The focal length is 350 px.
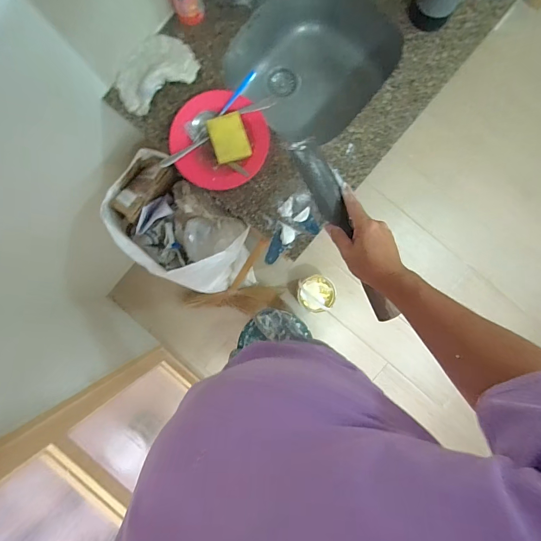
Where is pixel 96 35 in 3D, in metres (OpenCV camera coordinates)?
(-0.358, -0.482, 0.716)

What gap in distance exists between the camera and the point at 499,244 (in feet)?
6.080

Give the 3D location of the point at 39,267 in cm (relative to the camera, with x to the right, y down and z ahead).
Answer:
(-64.0, -0.7, 96.5)

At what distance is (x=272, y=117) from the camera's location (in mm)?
1056

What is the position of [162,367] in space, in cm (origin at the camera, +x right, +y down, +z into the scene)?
(-48.9, 43.7, 157.7)

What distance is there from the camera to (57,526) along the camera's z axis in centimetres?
117.7

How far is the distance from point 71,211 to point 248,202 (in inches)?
24.02

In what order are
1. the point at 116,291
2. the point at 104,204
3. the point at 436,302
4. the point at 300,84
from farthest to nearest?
the point at 116,291 → the point at 300,84 → the point at 104,204 → the point at 436,302

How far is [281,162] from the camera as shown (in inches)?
31.14

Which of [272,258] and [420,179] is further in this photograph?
[420,179]

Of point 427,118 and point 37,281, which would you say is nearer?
point 37,281

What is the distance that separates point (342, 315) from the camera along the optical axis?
1.669 m

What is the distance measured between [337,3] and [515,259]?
1.608 meters

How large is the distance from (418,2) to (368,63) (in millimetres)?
201

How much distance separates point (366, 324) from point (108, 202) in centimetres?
121.3

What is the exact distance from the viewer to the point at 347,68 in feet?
3.134

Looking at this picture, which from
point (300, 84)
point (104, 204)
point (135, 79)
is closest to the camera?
point (135, 79)

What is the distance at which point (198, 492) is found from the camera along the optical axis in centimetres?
25.3

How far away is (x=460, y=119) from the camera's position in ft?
5.567

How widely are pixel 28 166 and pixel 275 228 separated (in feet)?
2.072

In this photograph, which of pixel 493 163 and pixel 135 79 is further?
pixel 493 163

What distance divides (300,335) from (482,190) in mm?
1256

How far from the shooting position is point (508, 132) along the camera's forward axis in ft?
5.417
